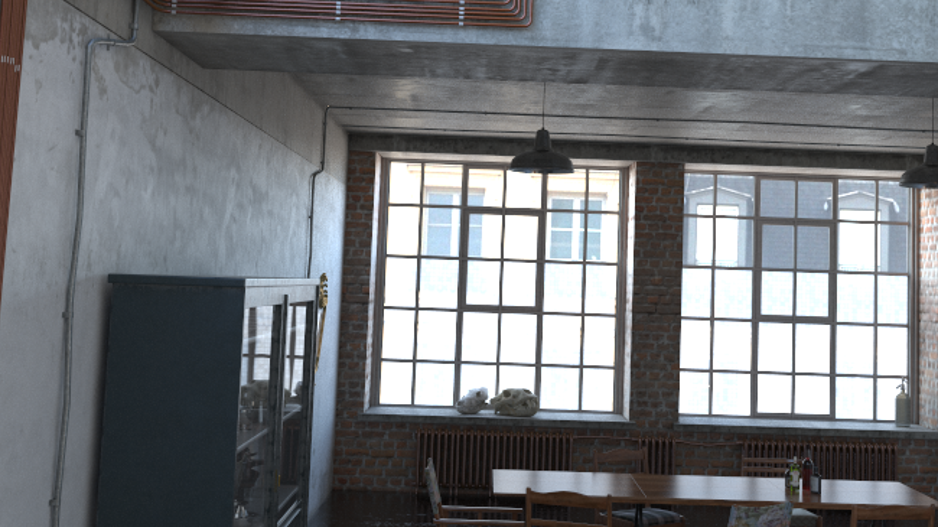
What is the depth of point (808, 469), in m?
9.226
